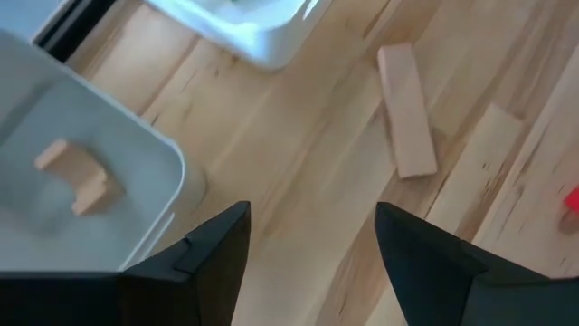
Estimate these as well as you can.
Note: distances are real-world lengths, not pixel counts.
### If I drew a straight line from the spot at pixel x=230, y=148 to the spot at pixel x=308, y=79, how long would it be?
Roughly 9.8 cm.

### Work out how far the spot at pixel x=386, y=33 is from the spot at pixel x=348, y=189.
Roughly 15.7 cm.

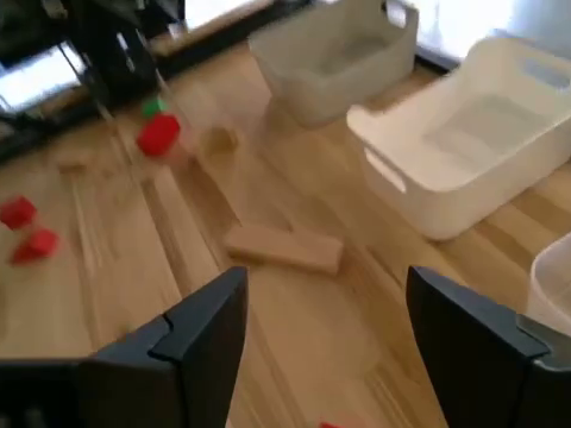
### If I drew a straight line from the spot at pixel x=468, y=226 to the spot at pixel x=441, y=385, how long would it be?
Roughly 29.4 cm.

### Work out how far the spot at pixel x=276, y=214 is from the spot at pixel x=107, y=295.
Roughly 19.7 cm.

